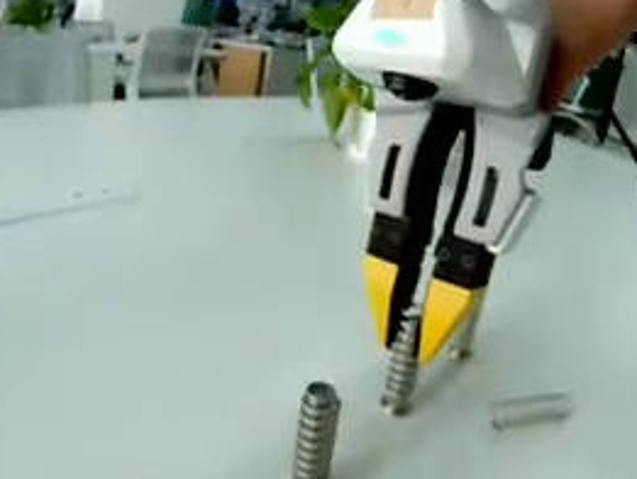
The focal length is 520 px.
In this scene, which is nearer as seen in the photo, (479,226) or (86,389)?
(479,226)

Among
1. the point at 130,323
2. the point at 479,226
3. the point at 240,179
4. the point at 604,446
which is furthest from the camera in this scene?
the point at 240,179

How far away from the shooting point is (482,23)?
155 millimetres

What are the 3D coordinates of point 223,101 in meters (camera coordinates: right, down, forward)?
(-0.235, -0.328, 1.196)

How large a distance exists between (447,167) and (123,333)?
219 millimetres

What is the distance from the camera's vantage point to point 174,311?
1.110 ft

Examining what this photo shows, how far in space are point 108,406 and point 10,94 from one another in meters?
0.954

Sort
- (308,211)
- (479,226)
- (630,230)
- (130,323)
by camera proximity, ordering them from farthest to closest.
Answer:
(630,230)
(308,211)
(130,323)
(479,226)

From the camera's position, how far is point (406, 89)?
0.181 m

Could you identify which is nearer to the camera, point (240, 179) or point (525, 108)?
point (525, 108)

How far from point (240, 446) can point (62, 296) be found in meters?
0.185

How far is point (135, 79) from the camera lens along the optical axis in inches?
116.85

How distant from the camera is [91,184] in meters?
0.549

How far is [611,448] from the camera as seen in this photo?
0.248 metres

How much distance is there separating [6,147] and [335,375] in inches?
24.84

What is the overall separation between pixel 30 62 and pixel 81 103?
0.516ft

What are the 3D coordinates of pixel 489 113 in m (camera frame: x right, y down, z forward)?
(0.071, -0.054, 0.206)

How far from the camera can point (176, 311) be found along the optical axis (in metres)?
0.339

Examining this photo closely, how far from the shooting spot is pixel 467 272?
0.221 meters

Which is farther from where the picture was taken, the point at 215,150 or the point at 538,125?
the point at 215,150

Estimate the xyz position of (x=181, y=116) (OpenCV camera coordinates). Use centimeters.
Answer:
(-27.1, -23.8, 96.6)

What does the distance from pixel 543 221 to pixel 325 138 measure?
1.415 feet

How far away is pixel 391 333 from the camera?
0.258m
